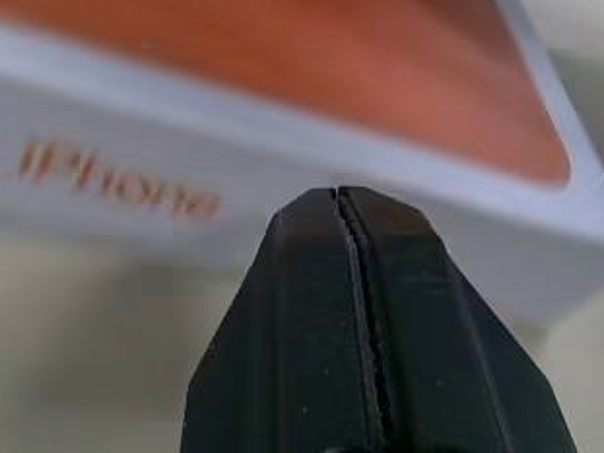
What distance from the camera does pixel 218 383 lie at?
6.7 centimetres

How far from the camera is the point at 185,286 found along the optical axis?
130 millimetres

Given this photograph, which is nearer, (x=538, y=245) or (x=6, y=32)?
(x=6, y=32)

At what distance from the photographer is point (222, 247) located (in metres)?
0.13

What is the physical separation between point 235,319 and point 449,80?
0.08 m

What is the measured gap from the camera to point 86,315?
121 mm

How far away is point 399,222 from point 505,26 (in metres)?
0.11

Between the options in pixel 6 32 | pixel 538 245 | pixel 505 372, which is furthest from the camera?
pixel 538 245

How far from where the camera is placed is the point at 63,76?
0.314ft

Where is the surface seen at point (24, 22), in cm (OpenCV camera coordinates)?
(-3.7, -2.7, 9.8)

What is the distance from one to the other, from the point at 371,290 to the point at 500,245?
0.06 m

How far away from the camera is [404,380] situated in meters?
0.06

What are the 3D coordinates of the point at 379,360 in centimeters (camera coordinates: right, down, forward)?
(0.6, 1.1, 6.5)

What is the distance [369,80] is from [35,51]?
0.06 meters

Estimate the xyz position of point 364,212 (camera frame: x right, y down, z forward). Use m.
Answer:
(0.007, -0.002, 0.084)

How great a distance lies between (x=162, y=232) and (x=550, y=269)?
0.07 meters

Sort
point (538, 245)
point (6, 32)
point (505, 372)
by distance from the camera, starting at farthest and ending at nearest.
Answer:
point (538, 245) → point (6, 32) → point (505, 372)

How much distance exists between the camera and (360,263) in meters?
0.07

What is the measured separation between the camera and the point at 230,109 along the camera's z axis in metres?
0.10

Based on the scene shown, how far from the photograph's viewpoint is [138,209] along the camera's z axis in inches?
4.56

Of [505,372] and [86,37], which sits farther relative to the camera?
[86,37]

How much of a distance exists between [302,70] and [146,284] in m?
0.04
